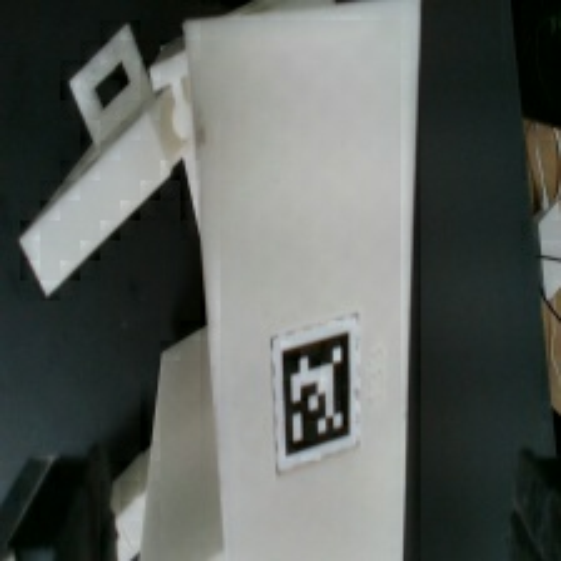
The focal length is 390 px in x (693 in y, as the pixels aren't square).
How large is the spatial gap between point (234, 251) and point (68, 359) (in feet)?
0.71

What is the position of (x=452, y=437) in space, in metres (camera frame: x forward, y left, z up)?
(0.343, -0.145, -0.078)

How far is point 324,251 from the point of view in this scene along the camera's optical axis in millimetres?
91

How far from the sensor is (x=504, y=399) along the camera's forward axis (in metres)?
0.35

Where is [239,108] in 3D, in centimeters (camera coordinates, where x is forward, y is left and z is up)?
(8.0, 0.9, 1.9)

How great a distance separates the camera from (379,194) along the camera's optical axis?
0.300 feet

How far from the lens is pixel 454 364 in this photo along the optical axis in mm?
329

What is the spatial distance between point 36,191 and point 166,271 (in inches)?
3.08

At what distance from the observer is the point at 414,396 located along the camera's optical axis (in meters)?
0.33

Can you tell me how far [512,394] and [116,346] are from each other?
32.6 cm

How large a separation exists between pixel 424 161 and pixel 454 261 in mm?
56

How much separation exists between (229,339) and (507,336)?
32.1cm

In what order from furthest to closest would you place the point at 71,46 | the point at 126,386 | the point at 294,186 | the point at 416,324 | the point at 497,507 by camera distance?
the point at 497,507 → the point at 416,324 → the point at 126,386 → the point at 71,46 → the point at 294,186

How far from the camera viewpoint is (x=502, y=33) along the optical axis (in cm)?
28.5

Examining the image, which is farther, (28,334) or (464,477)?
(464,477)

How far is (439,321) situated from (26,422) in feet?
0.98

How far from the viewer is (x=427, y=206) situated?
0.30 metres

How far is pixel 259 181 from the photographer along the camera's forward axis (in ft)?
0.28

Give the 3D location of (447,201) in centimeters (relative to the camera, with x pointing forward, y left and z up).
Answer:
(29.9, -12.3, 3.2)

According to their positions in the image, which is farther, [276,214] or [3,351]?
[3,351]

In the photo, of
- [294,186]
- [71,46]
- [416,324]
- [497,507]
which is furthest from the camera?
[497,507]

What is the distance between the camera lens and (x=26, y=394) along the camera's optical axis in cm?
25.4

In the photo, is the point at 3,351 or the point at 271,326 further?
the point at 3,351
